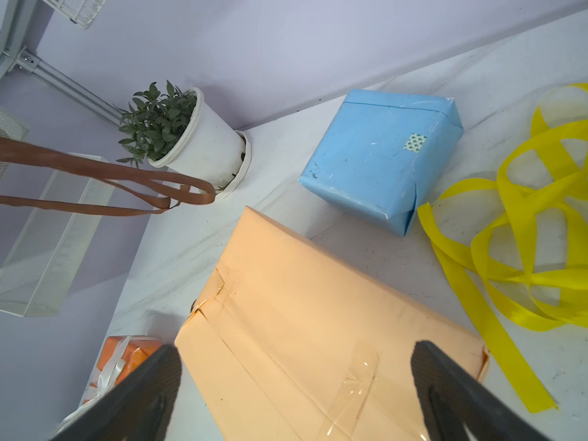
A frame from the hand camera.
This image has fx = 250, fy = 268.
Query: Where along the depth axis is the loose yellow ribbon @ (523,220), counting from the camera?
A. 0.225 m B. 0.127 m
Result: A
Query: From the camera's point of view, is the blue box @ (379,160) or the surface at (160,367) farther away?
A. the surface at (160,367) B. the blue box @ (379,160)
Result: B
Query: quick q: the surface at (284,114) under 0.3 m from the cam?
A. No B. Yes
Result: A
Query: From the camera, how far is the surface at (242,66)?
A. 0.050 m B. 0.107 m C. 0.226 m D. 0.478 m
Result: D
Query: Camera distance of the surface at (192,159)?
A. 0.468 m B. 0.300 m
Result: A
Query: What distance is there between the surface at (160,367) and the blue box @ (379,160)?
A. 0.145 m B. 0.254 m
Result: B
